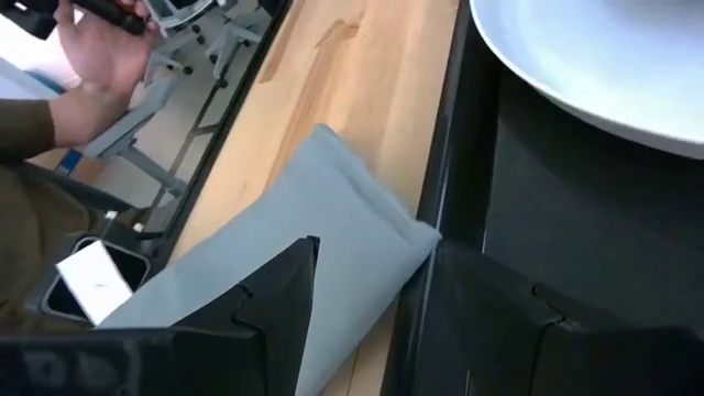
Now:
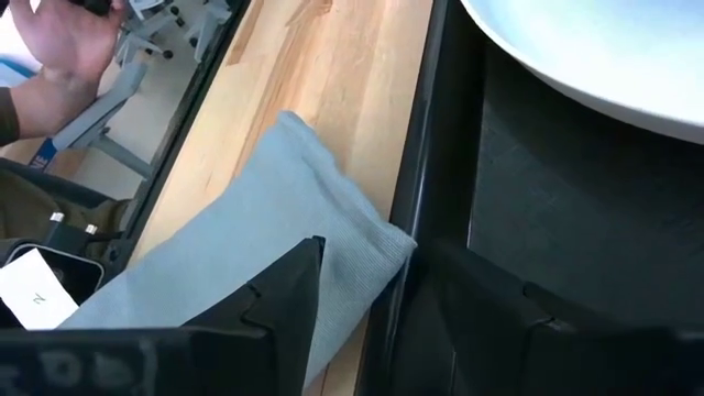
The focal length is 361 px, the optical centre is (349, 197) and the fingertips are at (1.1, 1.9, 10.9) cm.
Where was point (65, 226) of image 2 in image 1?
[117, 223]
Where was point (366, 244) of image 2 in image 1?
[396, 237]
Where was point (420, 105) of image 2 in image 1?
[443, 120]
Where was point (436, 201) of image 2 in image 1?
[457, 202]
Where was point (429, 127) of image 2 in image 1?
[451, 138]
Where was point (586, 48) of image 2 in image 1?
[592, 75]
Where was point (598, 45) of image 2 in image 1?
[603, 72]
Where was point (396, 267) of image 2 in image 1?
[424, 256]
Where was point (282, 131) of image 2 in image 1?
[316, 141]
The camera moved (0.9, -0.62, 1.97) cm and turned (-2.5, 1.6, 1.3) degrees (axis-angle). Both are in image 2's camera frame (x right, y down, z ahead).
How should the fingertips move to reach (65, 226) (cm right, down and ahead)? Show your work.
Match in image 1: (117, 223)
Lens distortion: small
Corrected for the turn = (117, 223) rotated by (2.5, -1.6, -1.3) degrees = (104, 213)
Shift in x = 104 − 65 = 39 px
Pixels from centre = 104 − 349 = -245 px
Depth = (focal length × move right − pixels from centre × move ahead) ÷ shift = (361 × 0.9 − (-245) × 1.97) ÷ 39 = (324.9 − (-482.65)) ÷ 39 = 807.55 ÷ 39 = 20.7 cm
Right of the camera ≈ -16.5 cm
Down from the camera ≈ 1.7 cm
Offset = (right, down, depth) − fingertips = (-16.5, 1.7, 20.7) − (1.1, 1.9, 10.9) = (-17.6, -0.2, 9.8) cm
Between the fingers? no
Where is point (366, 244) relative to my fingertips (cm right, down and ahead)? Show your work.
Match in image 1: (396, 237)
Lens distortion: small
Corrected for the turn = (396, 237) rotated by (2.5, -1.6, -1.3) degrees = (386, 220)
Shift in y = 220 − 244 = -24 px
Pixels from centre = 220 − 197 = 23 px
Depth = (focal length × move down − pixels from centre × move ahead) ÷ shift = (361 × (-0.62) − 23 × 1.97) ÷ (-24) = (-223.82 − 45.31) ÷ (-24) = -269.13 ÷ (-24) = 11.2 cm
Right of the camera = (x − centre x) × depth ÷ focal length = (366 − 349) × 11.2 ÷ 361 = 0.5 cm
Down from the camera = (y − centre y) × depth ÷ focal length = (244 − 197) × 11.2 ÷ 361 = 1.5 cm
Offset = (right, down, depth) − fingertips = (0.5, 1.5, 11.2) − (1.1, 1.9, 10.9) = (-0.6, -0.4, 0.3) cm
Between the fingers? yes
